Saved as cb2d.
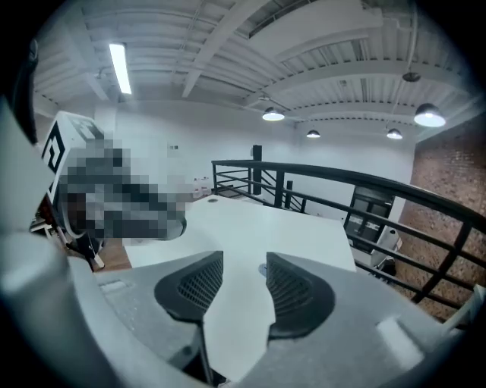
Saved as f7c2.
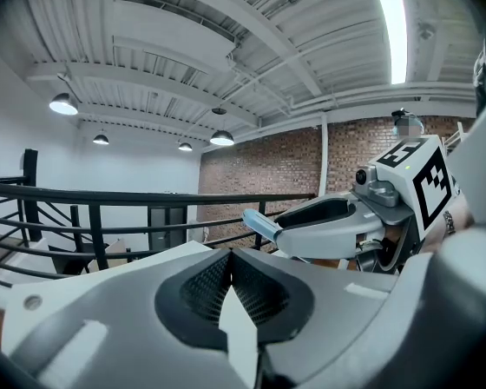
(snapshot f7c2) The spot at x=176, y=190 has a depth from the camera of 5.5 m.
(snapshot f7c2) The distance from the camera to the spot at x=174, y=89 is 1.9 m.
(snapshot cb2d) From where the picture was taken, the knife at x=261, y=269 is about 0.3 m away.
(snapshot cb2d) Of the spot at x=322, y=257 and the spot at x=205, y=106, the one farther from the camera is the spot at x=205, y=106.
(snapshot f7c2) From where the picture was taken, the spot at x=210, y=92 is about 2.4 m away.
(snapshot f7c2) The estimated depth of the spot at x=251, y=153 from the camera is 4.0 m.
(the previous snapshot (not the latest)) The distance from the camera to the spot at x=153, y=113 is 2.0 m.
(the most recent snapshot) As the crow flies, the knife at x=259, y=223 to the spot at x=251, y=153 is 4.1 m.
